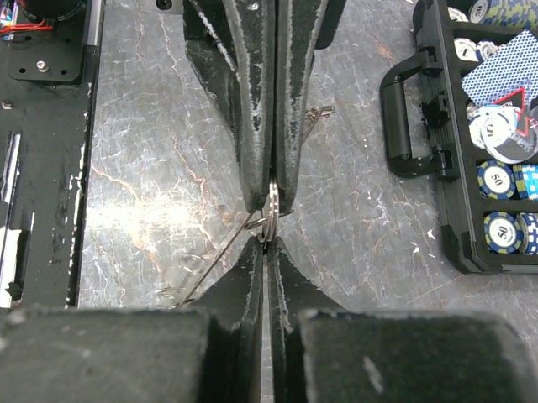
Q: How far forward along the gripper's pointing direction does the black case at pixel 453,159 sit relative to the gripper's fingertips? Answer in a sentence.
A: In the pointing direction, the distance still to close between the jaws and the black case at pixel 453,159 is 17 cm.
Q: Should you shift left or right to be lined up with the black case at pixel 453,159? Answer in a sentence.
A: To bring the tool in line with the black case at pixel 453,159, nudge it right.
